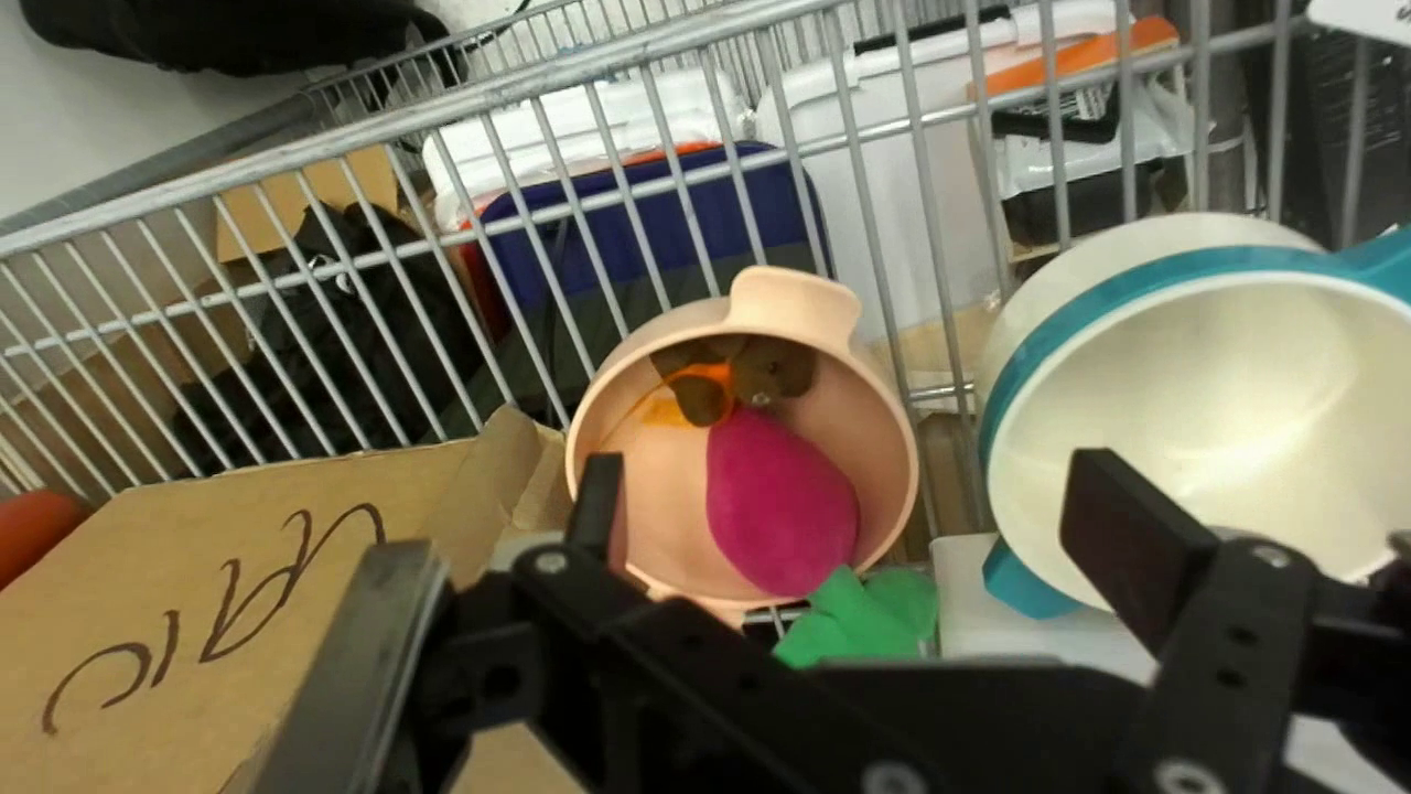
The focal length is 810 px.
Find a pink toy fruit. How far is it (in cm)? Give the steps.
Position in the image: (781, 507)
Edge pixels: (716, 426), (829, 575)
Apparent size = √((829 − 716)² + (575 − 426)²) = 187 px
True size ≈ 6.8 cm
Depth = focal length × true size / apparent size = 810 × 6.8 / 187 = 29.5 cm
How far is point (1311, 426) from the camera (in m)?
0.263
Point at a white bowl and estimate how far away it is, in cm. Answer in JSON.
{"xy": [1191, 374], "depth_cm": 26.9}
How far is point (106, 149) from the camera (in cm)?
72.1
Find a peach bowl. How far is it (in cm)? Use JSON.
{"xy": [661, 496], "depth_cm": 31.2}
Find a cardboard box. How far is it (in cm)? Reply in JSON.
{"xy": [266, 596], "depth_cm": 29.0}
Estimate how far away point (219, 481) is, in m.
0.385
